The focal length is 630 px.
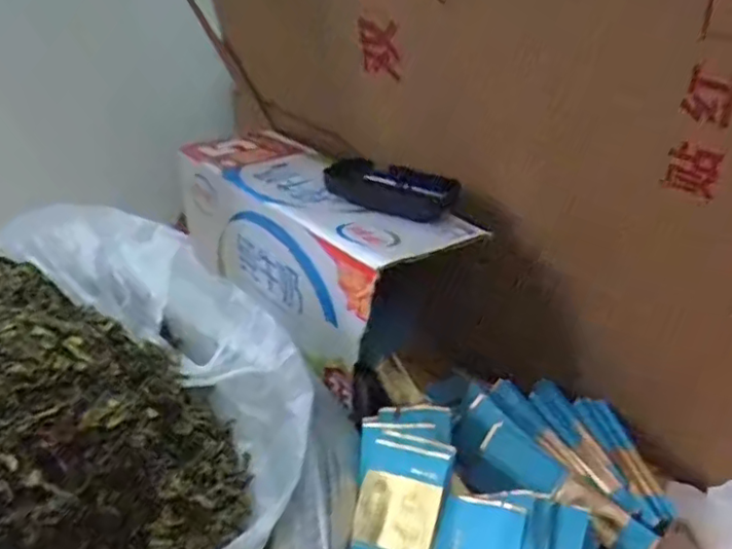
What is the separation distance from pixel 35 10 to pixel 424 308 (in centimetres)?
69.3

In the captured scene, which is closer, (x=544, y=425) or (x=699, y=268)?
(x=699, y=268)

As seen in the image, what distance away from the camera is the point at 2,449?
0.959 ft

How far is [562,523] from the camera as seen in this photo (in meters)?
0.42

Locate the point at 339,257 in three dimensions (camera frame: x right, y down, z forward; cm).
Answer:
(-1.9, -1.2, 46.0)

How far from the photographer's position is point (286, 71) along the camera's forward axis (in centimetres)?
67.6

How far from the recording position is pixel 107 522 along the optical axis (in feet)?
1.13

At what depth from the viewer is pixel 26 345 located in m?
0.32

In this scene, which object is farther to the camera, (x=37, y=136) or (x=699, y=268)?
(x=37, y=136)

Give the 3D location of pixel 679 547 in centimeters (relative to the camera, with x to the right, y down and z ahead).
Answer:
(23.1, 20.1, 46.1)

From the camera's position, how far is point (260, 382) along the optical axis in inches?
15.38

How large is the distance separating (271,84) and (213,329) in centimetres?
38.3

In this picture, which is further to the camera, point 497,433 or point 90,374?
point 497,433

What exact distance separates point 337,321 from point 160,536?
20.7 centimetres

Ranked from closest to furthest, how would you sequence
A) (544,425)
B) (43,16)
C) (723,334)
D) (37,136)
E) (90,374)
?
(90,374)
(723,334)
(544,425)
(43,16)
(37,136)

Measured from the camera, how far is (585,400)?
1.790ft

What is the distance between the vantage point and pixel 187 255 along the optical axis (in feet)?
1.38

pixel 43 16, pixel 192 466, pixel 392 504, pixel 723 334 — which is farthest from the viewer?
pixel 43 16

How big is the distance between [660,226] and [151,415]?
34.6 centimetres

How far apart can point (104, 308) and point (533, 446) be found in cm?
32.6

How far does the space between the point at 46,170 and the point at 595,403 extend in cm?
83.6

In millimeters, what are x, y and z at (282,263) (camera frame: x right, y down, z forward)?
(-74, -10, 552)

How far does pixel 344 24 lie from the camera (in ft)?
1.80
